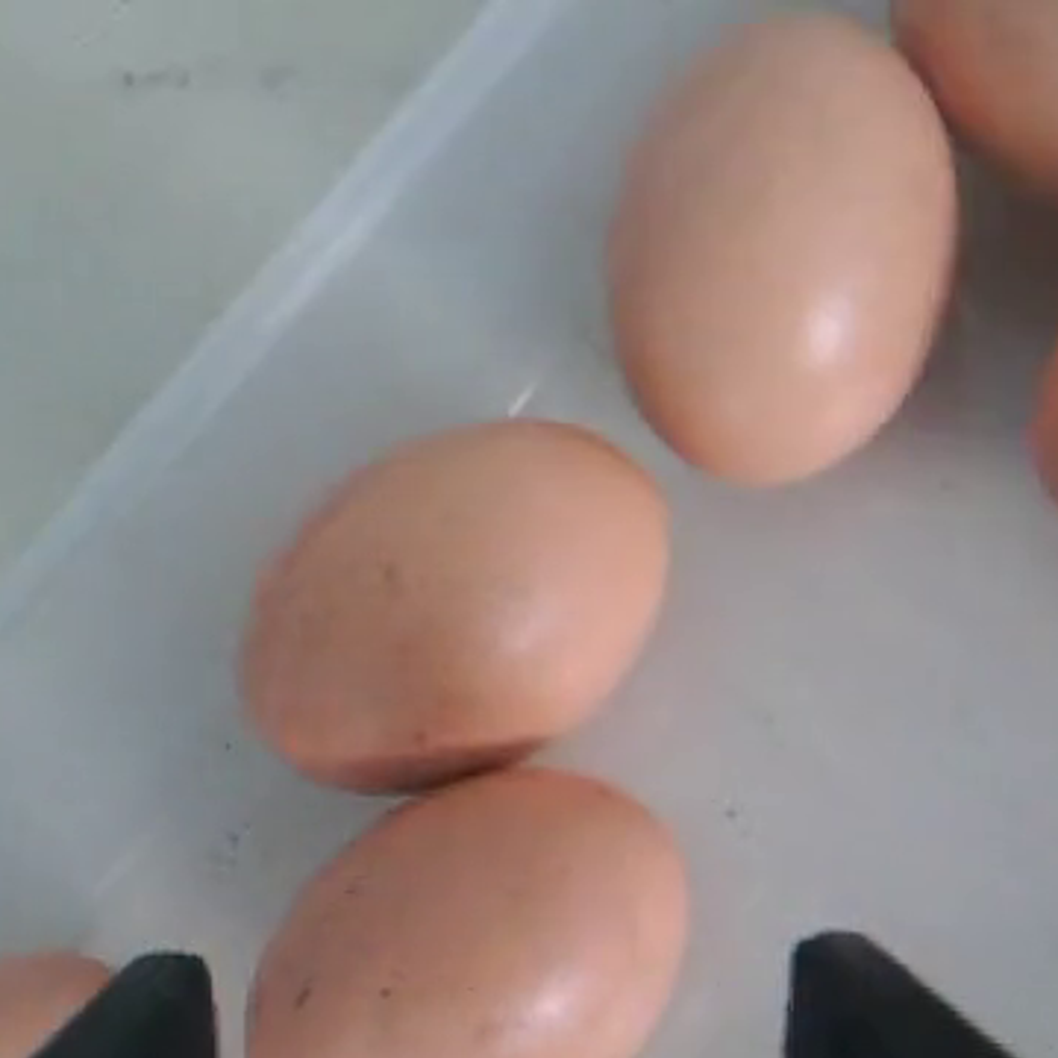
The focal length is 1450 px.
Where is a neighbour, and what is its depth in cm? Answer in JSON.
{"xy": [459, 603], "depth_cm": 16.4}
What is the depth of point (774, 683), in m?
0.19
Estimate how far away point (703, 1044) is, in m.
0.19
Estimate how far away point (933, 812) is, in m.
0.18
